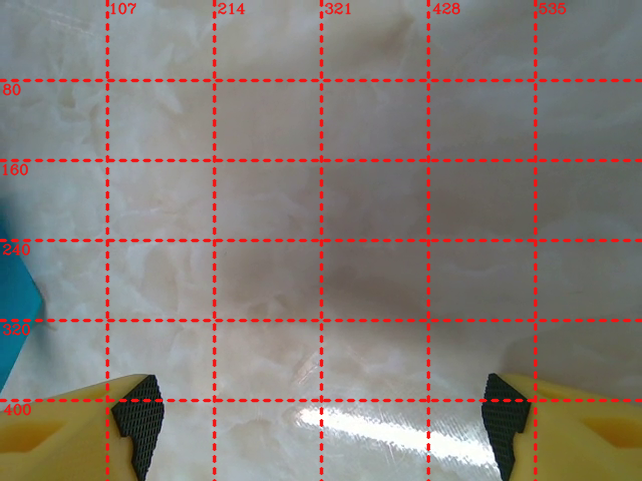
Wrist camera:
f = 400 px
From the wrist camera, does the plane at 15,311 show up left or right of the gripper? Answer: Left, as far as I can tell.
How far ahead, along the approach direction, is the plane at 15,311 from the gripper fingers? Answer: 9.2 centimeters from the fingertips.
